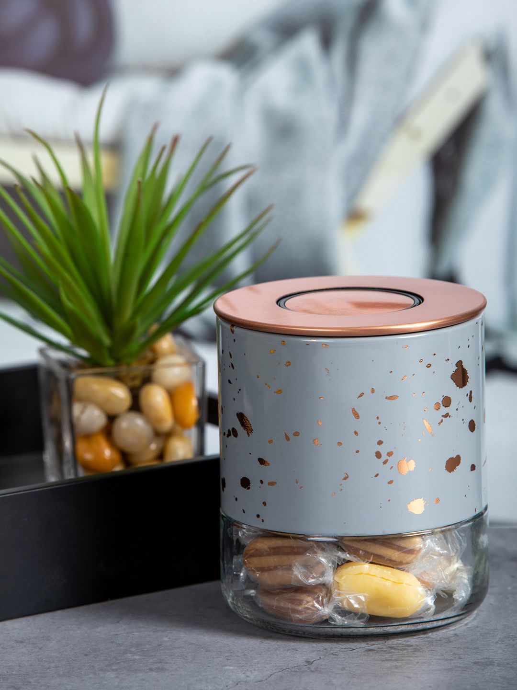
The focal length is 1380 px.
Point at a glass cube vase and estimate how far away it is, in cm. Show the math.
Position in the image: (120, 412)
Edge pixels: (43, 426), (205, 395)
Size in pixels = sqrt((205 - 43)**2 + (426 - 395)**2) = 165 px
True size ~ 7.3 cm
Depth = focal length * true size / size in pixels = 1380 * 7.3 / 165 = 61.1 cm
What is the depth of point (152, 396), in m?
0.61
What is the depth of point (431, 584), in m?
0.54
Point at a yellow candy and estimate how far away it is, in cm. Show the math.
Position in the image: (378, 590)
Edge pixels: (333, 581), (425, 600)
Size in pixels = sqrt((425 - 333)**2 + (600 - 581)**2) = 94 px
True size ~ 3.6 cm
Depth = focal length * true size / size in pixels = 1380 * 3.6 / 94 = 52.9 cm
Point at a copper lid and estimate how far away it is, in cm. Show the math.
Position in the image: (350, 306)
Edge pixels: (214, 308), (485, 304)
Size in pixels = sqrt((485 - 214)**2 + (308 - 304)**2) = 271 px
True size ~ 10.6 cm
Depth = focal length * true size / size in pixels = 1380 * 10.6 / 271 = 54.0 cm
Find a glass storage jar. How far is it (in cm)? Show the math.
Position in the image: (353, 453)
Edge pixels: (350, 279), (355, 633)
Size in pixels = sqrt((355 - 350)**2 + (633 - 279)**2) = 354 px
True size ~ 13.5 cm
Depth = focal length * true size / size in pixels = 1380 * 13.5 / 354 = 52.6 cm
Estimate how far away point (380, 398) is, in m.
0.52
